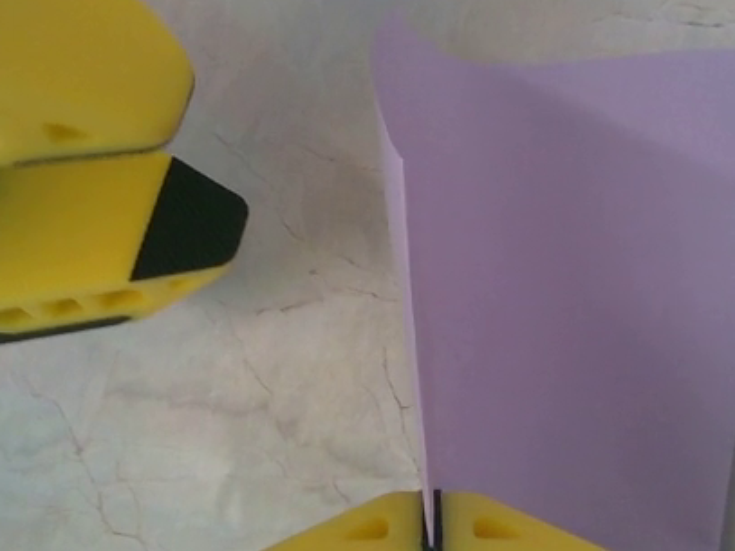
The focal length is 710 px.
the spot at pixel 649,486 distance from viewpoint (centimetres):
11.7
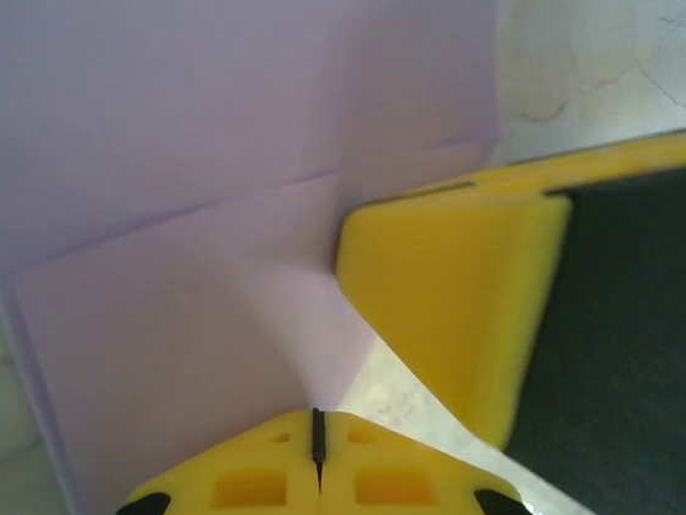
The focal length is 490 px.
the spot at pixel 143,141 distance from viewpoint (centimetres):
6.1
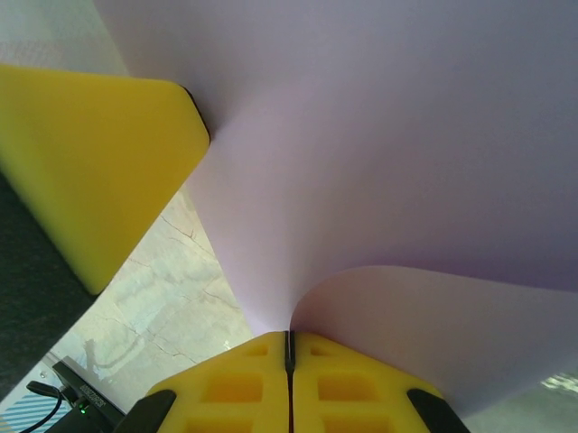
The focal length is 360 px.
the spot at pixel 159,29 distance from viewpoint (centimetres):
7.6
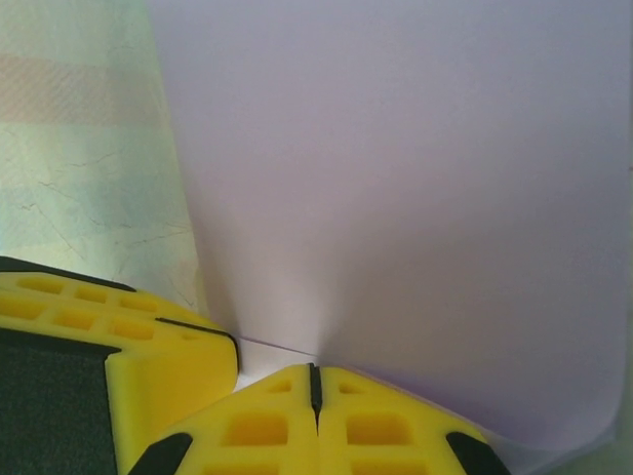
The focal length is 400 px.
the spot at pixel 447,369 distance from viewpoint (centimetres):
7.4
